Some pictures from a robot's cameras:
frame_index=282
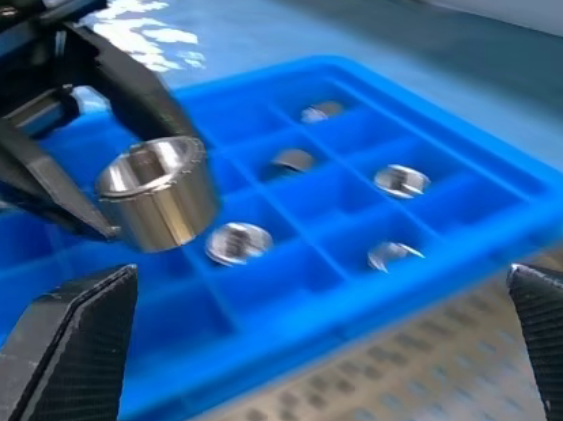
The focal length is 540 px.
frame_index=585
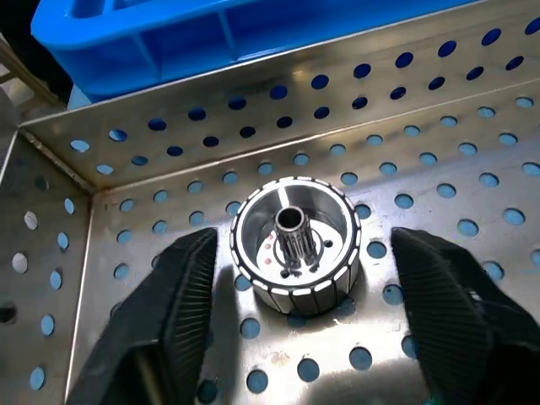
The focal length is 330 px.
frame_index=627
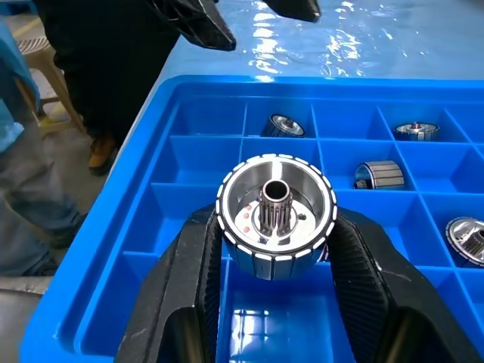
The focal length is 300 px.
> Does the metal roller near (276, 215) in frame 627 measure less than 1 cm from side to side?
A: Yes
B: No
B
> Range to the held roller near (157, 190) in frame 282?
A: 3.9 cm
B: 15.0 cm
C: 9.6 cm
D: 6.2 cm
B
